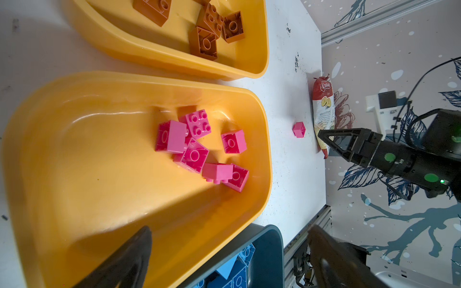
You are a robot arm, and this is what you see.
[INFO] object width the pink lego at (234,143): 0.04 m
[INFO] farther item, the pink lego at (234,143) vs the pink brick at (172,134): the pink lego
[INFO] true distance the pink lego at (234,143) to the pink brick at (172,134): 0.11 m
